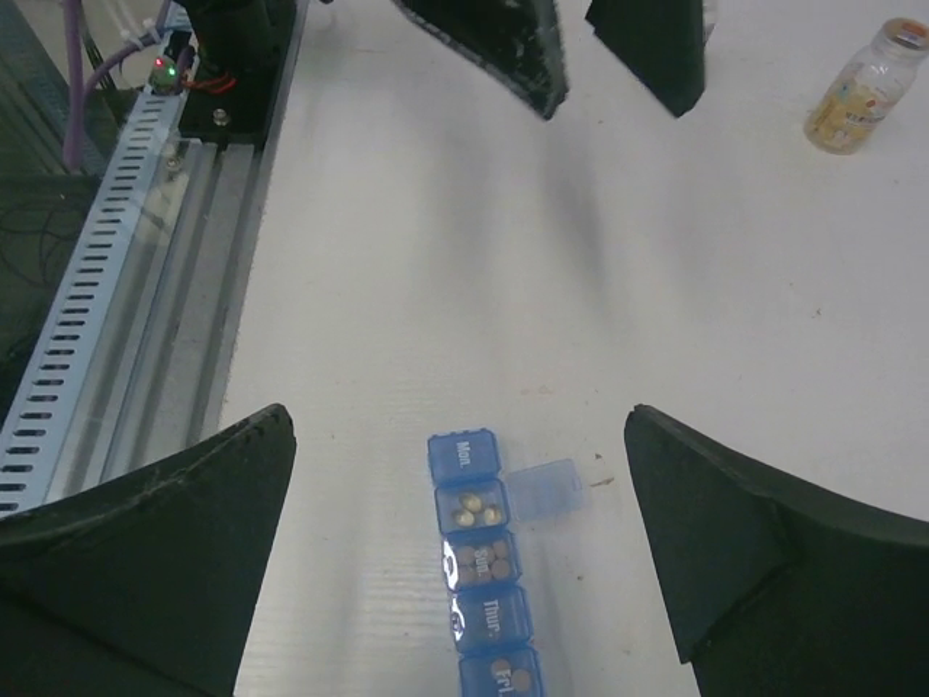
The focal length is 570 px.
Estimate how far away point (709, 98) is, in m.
0.521
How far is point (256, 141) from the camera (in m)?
0.460
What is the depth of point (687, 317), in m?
0.400
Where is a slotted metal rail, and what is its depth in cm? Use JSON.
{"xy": [131, 262], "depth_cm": 40.1}
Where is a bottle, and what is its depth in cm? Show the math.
Position in the image: (864, 87)
Opposite edges: (846, 64), (895, 105)
Size in the image = √((895 - 846)² + (105 - 64)²) = 64 px
Physical size ≈ 5.2 cm
Depth = focal length × physical size / size in the image = 570 × 5.2 / 64 = 46.3 cm
